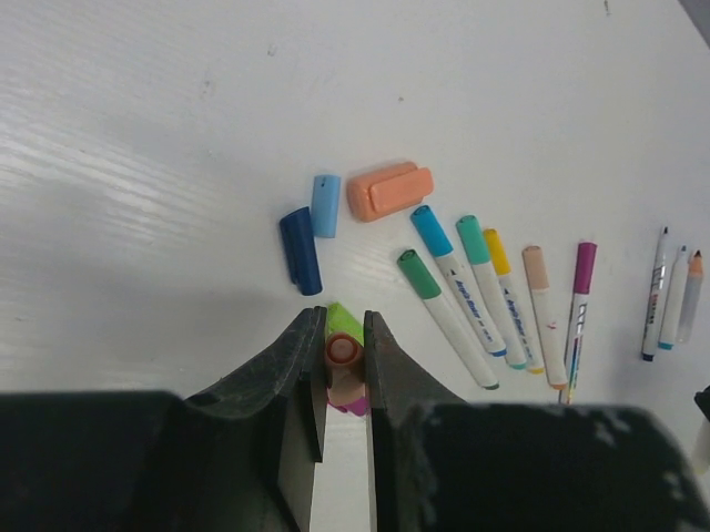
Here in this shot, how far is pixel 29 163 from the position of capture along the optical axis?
0.151 m

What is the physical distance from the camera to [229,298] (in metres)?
0.196

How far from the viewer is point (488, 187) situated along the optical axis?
28.2 cm

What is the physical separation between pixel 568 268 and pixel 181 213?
0.292 metres

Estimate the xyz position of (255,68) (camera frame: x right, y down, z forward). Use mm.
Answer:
(-46, -89, 191)

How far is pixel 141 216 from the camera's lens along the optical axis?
0.564 feet

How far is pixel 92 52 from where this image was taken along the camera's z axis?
157 mm

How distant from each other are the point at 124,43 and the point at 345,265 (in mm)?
134

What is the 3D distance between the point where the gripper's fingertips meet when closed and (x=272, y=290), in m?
0.068

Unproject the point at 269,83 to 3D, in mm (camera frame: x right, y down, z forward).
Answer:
(-41, -84, 195)

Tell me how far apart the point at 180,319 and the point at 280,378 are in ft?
0.380

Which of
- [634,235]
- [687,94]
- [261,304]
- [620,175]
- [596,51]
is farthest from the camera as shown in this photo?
[687,94]

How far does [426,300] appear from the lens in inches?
10.11

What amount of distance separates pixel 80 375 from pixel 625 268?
0.422 meters

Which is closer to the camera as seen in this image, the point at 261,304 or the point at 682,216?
the point at 261,304

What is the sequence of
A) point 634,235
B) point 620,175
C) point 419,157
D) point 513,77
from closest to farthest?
point 419,157 < point 513,77 < point 620,175 < point 634,235

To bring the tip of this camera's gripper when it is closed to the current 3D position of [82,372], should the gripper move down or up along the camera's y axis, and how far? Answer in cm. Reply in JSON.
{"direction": "down", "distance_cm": 2.4}

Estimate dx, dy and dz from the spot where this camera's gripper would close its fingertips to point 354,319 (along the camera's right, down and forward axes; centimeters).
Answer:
(0.2, 0.9, 7.6)

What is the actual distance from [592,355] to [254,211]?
12.92 inches

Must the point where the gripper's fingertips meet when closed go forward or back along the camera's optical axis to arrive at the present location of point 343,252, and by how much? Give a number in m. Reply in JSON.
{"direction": "forward", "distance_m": 0.077}

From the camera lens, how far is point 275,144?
0.200 meters

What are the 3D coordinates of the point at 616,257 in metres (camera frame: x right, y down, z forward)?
(0.229, -0.011, 0.384)

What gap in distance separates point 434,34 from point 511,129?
0.276 feet

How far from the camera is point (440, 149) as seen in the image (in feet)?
0.840

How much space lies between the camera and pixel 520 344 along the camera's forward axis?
30.4 cm

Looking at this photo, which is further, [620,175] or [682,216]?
[682,216]

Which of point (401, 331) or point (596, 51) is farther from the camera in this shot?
point (596, 51)
